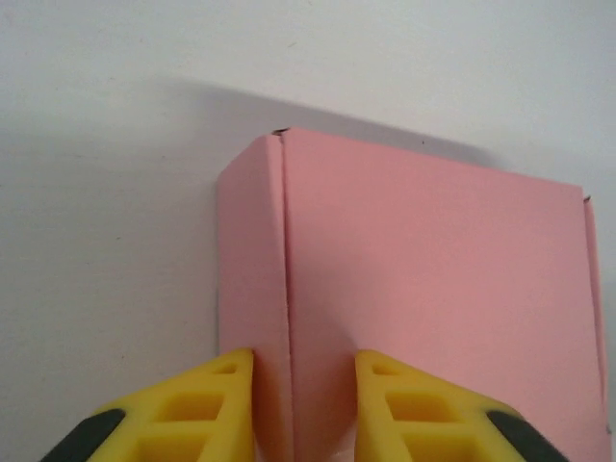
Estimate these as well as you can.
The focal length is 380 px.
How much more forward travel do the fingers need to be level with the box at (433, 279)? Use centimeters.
2.2 cm or so.
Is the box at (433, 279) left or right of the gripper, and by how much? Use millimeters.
34 mm right, more or less.
